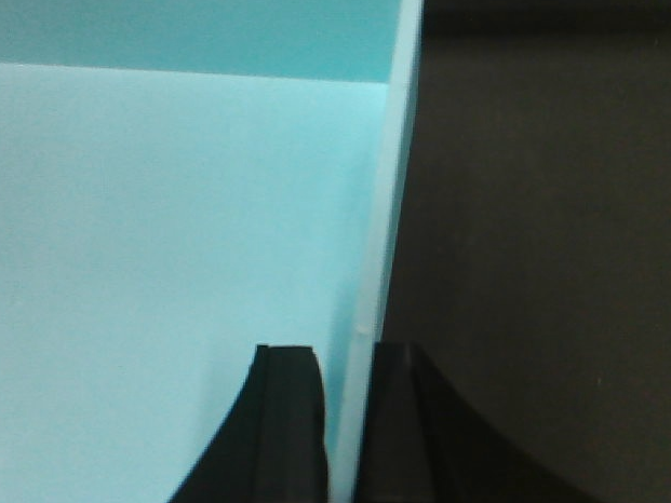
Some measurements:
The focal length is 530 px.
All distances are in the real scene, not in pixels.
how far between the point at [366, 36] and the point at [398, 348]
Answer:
14.5 cm
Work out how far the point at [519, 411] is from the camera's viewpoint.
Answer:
47.6 cm
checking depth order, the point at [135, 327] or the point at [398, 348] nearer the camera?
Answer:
the point at [398, 348]
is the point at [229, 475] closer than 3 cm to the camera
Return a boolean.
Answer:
false
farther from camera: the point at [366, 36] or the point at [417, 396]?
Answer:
the point at [366, 36]
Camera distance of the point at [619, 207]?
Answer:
57.6 cm
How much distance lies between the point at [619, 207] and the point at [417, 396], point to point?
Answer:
56.1 cm
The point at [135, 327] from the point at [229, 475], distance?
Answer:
14.9 cm
